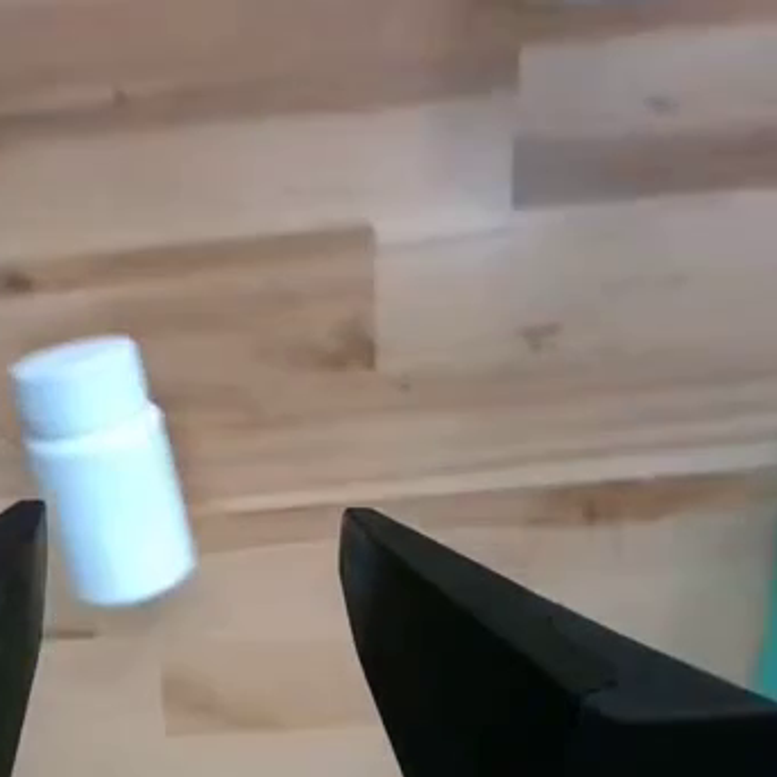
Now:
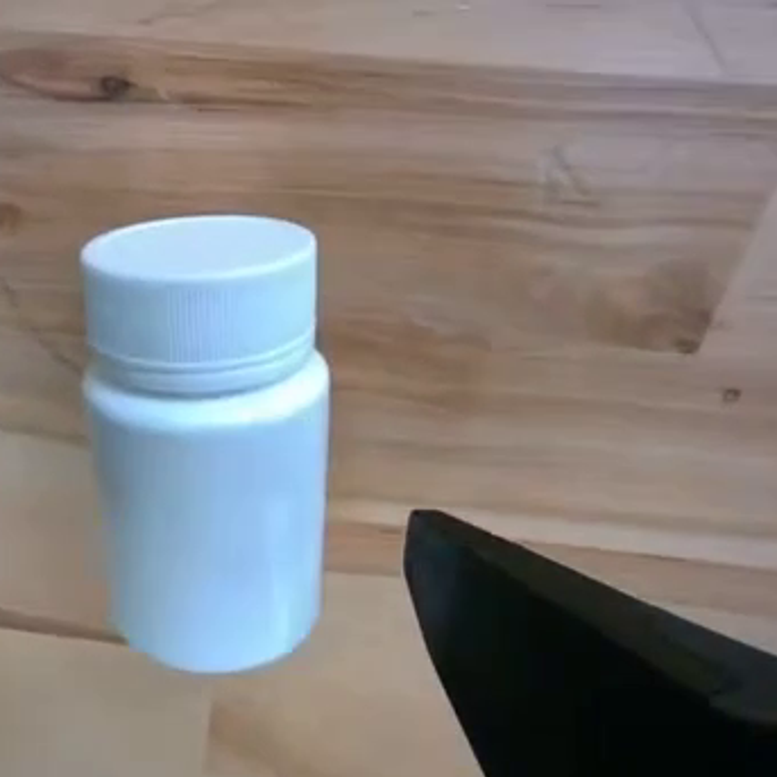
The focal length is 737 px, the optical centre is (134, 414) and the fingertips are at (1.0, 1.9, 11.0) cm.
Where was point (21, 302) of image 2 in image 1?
out of view
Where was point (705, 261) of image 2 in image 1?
[355, 316]
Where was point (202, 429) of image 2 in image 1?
[99, 450]
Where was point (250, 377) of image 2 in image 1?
[116, 418]
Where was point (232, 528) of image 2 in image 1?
[126, 505]
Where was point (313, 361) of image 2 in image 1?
[150, 407]
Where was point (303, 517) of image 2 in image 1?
[164, 496]
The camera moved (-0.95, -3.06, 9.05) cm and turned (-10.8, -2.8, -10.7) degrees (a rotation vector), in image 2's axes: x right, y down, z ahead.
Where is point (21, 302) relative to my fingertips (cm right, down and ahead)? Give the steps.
In image 1: out of view, so can't triangulate
Depth ≈ 14.3 cm
Right of the camera = (x − centre x) × depth ÷ focal length = (21 − 134) × 14.3 ÷ 737 = -2.2 cm
Down from the camera = (y − centre y) × depth ÷ focal length = (302 − 414) × 14.3 ÷ 737 = -2.2 cm
Offset = (right, down, depth) − fingertips = (-2.2, -2.2, 14.3) − (1.0, 1.9, 11.0) = (-3.2, -4.1, 3.3) cm
Is that point where the fingertips would close? no
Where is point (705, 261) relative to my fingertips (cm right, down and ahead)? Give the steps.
In image 1: (355, 316)
Lens distortion: small
With the camera's turn undone = (355, 316) rotated by (10.8, 2.8, 10.7) degrees = (433, 217)
Disparity in x = 433 − 705 = -272 px
Pixels from centre = 433 − 134 = 299 px
Depth = (focal length × move right − pixels from centre × move ahead) ÷ disparity = (737 × (-0.95) − 299 × 9.05) ÷ (-272) = (-700.15 − 2705.95) ÷ (-272) = -3406.1 ÷ (-272) = 12.5 cm
Right of the camera = (x − centre x) × depth ÷ focal length = (705 − 134) × 12.5 ÷ 737 = 9.7 cm
Down from the camera = (y − centre y) × depth ÷ focal length = (261 − 414) × 12.5 ÷ 737 = -2.6 cm
Offset = (right, down, depth) − fingertips = (9.7, -2.6, 12.5) − (1.0, 1.9, 11.0) = (8.7, -4.5, 1.5) cm
Is that point where the fingertips would close? no
